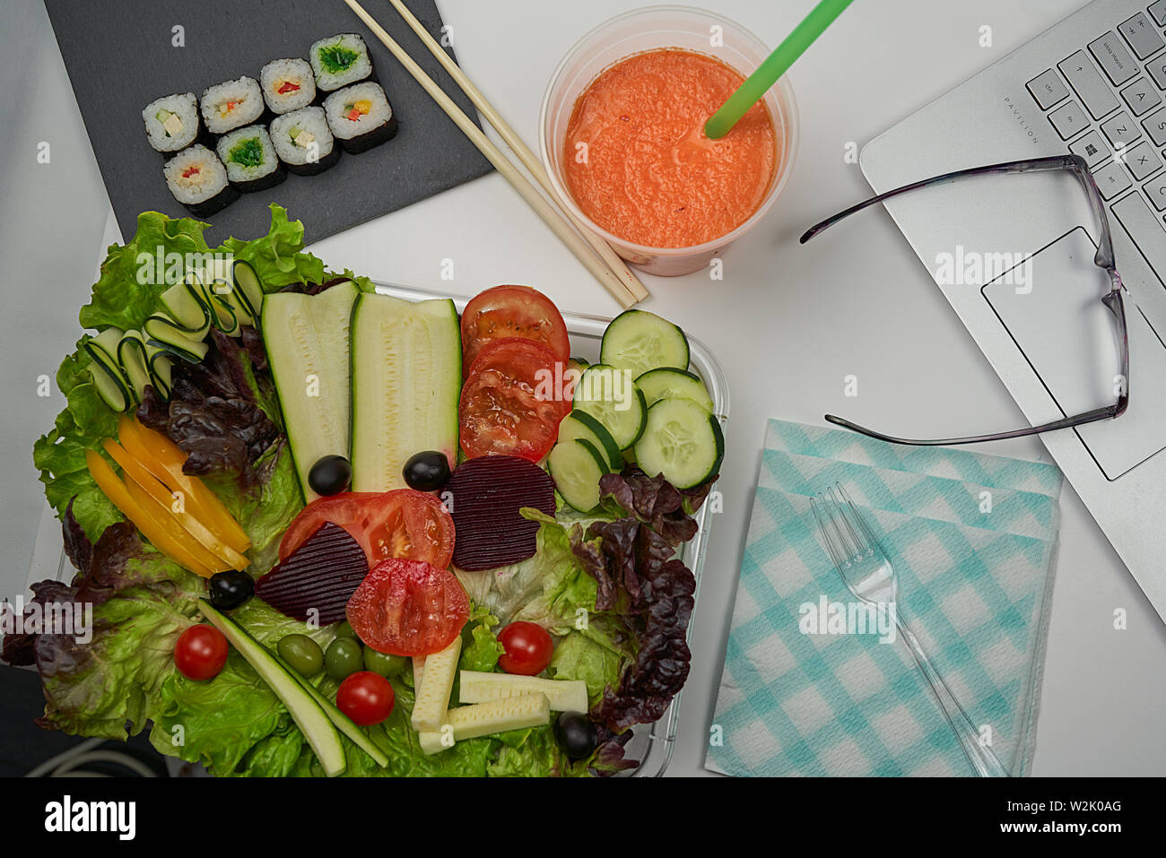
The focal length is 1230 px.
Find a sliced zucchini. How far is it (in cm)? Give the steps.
Pixel: (284, 690)
Endpoints: (203, 599), (345, 767)
Size in the image = √((345 - 203)² + (767 - 599)²) = 220 px
Physical size ≈ 9.6 cm
Distance = focal length · physical size / size in the image = 1230 · 9.6 / 220 = 53.7 cm
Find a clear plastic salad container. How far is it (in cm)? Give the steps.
Pixel: (583, 348)
Endpoints: (47, 511), (706, 523)
Size in the image = √((706 - 47)² + (523 - 511)²) = 659 px
Physical size ≈ 31.9 cm
Distance = focal length · physical size / size in the image = 1230 · 31.9 / 659 = 59.5 cm
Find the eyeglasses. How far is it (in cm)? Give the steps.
Pixel: (1100, 260)
Endpoints: (1011, 162), (1037, 433)
Size in the image = √((1037 - 1011)² + (433 - 162)²) = 272 px
Physical size ≈ 13.5 cm
Distance = focal length · physical size / size in the image = 1230 · 13.5 / 272 = 61.0 cm
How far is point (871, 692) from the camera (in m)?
0.603
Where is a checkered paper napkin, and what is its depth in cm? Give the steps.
Pixel: (944, 599)
Endpoints: (758, 775), (1010, 459)
Size in the image = √((1010 - 758)² + (775 - 459)²) = 404 px
Physical size ≈ 20.0 cm
Distance = focal length · physical size / size in the image = 1230 · 20.0 / 404 = 60.9 cm
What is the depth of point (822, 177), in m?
0.642
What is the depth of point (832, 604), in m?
0.608
